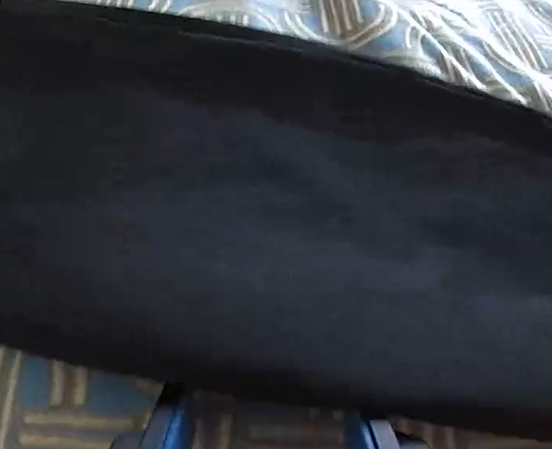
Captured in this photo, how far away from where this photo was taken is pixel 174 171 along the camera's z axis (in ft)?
0.514

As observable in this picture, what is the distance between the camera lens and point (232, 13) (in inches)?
9.50

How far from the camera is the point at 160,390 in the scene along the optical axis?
0.123 m

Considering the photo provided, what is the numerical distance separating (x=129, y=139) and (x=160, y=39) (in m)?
0.050

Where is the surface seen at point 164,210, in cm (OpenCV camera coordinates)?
(-3.4, -0.5, 14.7)

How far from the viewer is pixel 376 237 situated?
15.1 cm

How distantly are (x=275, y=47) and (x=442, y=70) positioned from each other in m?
0.094

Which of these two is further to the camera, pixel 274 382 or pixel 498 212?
pixel 498 212

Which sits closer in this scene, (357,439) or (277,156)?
(357,439)

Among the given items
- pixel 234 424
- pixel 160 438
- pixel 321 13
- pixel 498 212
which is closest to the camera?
pixel 160 438

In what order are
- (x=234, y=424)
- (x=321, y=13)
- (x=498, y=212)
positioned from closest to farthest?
1. (x=234, y=424)
2. (x=498, y=212)
3. (x=321, y=13)

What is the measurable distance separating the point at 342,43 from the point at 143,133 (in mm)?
125

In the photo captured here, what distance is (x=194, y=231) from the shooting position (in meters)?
0.144

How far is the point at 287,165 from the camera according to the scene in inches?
6.49

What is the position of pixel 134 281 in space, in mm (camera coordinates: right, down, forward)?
(-40, 15, 131)

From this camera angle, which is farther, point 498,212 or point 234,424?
point 498,212

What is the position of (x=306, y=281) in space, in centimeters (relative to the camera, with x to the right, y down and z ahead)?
(0.9, 1.6, 13.6)

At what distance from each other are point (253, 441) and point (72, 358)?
0.181 ft

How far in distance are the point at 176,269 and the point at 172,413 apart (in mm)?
45

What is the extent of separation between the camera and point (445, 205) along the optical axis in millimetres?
164

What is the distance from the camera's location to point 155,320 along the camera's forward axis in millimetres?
125

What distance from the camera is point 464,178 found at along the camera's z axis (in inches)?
6.77

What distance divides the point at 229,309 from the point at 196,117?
0.252ft
